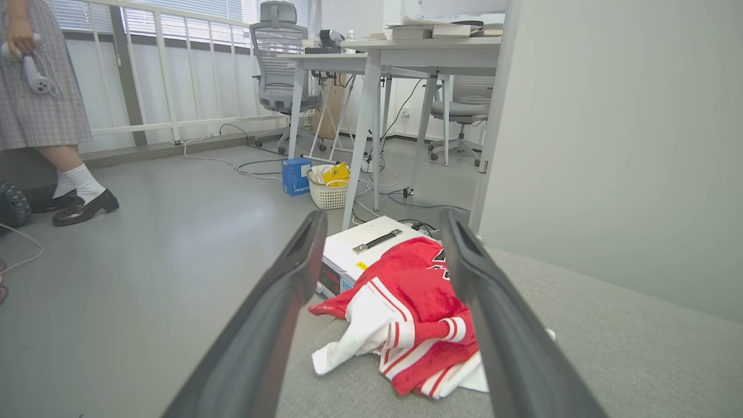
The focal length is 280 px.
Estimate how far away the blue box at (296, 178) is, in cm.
163.5
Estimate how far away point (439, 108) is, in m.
2.63
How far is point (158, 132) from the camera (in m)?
2.32
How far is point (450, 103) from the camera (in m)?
2.60
